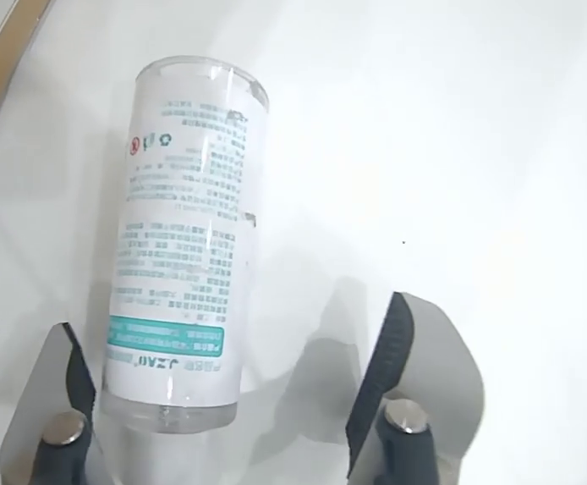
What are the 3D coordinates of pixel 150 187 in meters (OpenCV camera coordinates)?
(-0.039, -0.014, 0.110)

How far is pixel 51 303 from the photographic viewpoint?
0.432ft

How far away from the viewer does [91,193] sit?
14.0cm

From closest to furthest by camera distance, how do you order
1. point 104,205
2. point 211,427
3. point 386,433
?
point 386,433, point 211,427, point 104,205

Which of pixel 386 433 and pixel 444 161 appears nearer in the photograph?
pixel 386 433

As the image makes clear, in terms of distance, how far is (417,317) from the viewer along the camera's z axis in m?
0.10

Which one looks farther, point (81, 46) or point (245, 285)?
point (81, 46)

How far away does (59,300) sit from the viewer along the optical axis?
13.2cm

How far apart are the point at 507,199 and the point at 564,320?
5.2 centimetres

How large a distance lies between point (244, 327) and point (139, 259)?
3.5 cm

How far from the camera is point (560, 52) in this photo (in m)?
0.18

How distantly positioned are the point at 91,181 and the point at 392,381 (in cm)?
11.8

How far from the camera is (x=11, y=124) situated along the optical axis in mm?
139

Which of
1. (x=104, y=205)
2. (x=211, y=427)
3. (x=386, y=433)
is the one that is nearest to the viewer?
(x=386, y=433)

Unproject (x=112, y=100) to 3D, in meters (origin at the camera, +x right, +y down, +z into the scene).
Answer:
(-0.065, -0.050, 0.146)

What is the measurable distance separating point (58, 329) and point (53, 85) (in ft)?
0.29

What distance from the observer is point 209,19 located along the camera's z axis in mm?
156

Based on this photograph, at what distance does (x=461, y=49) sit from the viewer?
6.75 inches

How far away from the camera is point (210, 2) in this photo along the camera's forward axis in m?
0.16

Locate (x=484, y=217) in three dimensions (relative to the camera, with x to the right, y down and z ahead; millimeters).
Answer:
(71, -9, 164)

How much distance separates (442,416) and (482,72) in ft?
0.46

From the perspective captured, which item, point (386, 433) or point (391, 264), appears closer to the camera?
point (386, 433)

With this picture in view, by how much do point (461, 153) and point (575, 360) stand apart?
91 millimetres
